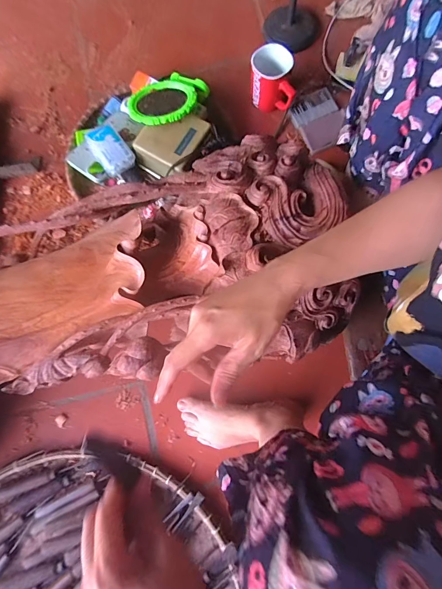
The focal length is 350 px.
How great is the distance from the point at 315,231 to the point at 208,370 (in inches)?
9.15

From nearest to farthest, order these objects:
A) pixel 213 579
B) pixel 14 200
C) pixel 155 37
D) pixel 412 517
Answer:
pixel 412 517 < pixel 213 579 < pixel 14 200 < pixel 155 37

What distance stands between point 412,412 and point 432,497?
9.7cm

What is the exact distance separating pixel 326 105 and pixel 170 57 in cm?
35.5

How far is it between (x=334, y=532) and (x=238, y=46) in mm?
882

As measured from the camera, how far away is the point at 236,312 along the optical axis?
288 mm

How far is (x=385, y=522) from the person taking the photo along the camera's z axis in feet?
0.607

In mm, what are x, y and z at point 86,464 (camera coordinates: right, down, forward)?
(-229, 289, 592)

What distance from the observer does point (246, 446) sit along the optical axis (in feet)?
1.950

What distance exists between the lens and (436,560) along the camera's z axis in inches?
6.89

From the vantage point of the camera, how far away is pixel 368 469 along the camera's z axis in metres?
0.218

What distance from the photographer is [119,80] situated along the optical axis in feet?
2.462

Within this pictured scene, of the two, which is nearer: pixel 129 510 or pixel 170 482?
pixel 129 510

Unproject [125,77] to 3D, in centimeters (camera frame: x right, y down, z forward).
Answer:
(-21.1, -47.7, 76.6)

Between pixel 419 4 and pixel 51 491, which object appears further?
pixel 51 491

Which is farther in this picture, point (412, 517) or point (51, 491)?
point (51, 491)

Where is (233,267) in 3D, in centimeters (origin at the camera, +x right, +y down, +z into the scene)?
(1.5, -3.3, 42.7)

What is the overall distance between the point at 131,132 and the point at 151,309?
1.481 ft

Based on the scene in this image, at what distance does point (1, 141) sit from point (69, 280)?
50.3 centimetres

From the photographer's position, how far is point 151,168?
2.218ft

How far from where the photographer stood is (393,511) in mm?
191

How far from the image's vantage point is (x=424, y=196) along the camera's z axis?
31.8cm

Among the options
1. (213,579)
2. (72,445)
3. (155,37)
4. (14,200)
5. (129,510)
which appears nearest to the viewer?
(129,510)
